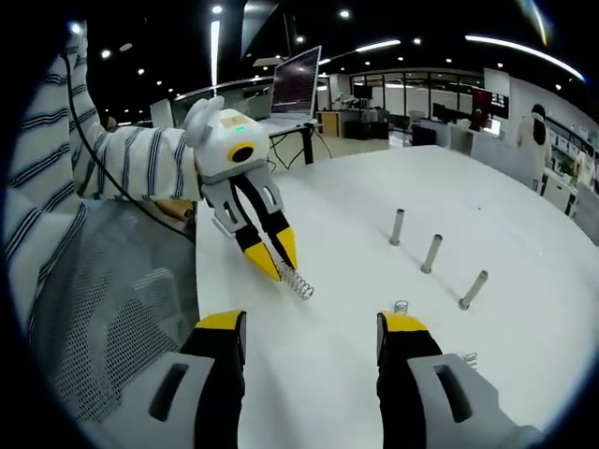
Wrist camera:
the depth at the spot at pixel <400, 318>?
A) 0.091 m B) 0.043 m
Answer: A
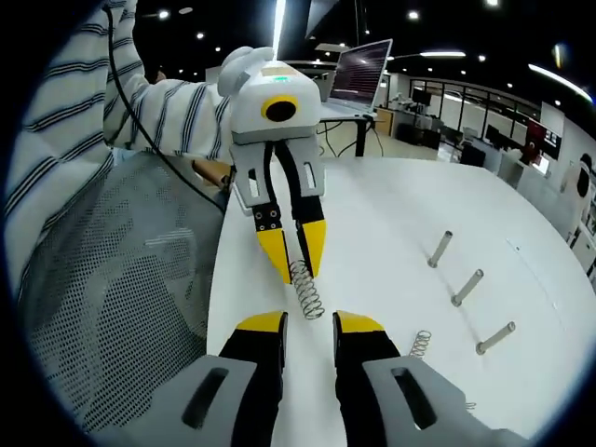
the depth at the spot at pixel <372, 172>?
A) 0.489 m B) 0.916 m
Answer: A
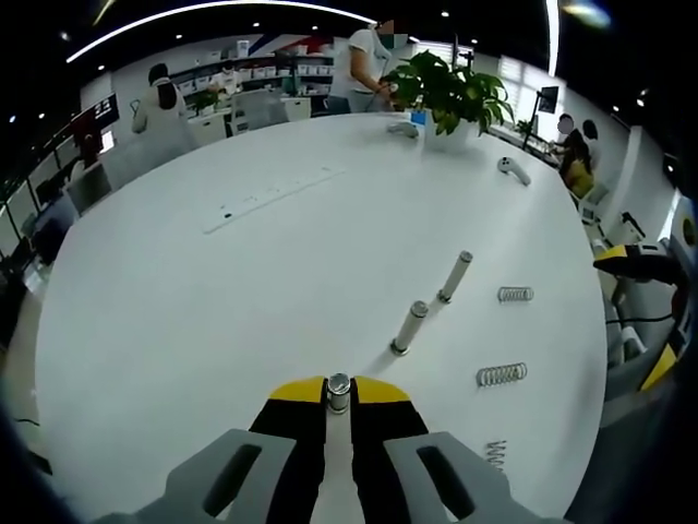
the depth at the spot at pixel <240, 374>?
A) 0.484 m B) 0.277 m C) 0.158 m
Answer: C
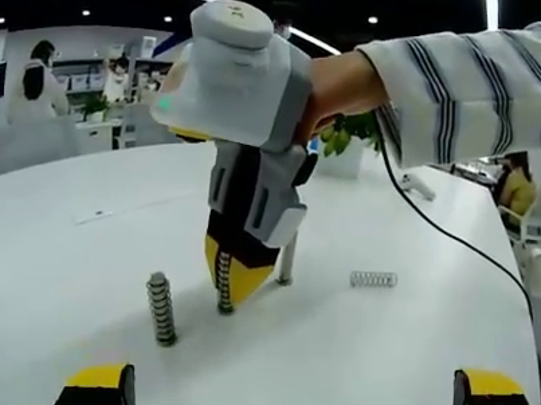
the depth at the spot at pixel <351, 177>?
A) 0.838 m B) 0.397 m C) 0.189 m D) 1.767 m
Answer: A
